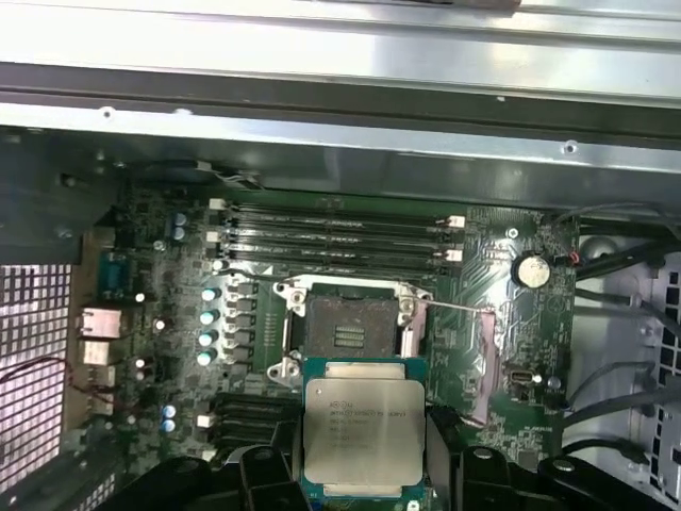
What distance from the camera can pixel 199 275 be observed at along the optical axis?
0.911ft

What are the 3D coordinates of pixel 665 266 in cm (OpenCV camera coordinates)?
(21.8, 0.3, 27.9)

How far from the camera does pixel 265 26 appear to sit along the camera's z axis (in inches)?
11.47

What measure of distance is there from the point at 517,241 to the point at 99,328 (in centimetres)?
26.5

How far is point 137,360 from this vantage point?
268mm

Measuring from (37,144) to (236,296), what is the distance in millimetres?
140

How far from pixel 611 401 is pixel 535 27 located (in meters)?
0.25

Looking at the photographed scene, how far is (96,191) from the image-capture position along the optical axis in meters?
0.22

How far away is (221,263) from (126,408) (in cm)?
11.3

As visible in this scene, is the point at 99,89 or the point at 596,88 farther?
the point at 596,88

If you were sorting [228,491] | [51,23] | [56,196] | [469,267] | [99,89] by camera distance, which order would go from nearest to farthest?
1. [228,491]
2. [99,89]
3. [56,196]
4. [469,267]
5. [51,23]

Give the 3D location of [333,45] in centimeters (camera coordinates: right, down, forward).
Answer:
(-0.4, -15.0, 29.1)

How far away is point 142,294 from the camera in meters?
0.27

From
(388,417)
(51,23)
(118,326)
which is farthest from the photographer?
(51,23)

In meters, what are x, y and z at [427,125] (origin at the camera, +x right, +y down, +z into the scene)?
(0.026, -0.040, 0.124)

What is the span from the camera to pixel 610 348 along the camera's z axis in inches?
11.20

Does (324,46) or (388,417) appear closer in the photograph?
(388,417)

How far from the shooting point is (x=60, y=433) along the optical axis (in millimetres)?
242

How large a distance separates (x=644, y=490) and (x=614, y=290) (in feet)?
0.44

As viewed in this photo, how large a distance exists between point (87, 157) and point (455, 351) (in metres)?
0.24

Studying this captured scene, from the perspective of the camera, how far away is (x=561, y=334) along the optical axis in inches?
10.72

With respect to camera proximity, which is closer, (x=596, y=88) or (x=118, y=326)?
(x=118, y=326)

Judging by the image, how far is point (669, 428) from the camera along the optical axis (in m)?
0.27
